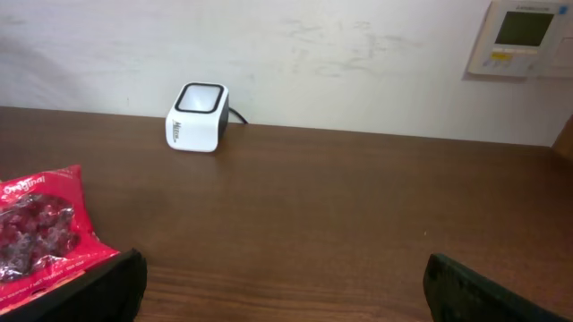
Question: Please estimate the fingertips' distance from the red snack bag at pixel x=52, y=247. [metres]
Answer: 0.263

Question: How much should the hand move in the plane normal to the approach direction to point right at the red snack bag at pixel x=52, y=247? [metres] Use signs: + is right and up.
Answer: (-0.205, -0.105)

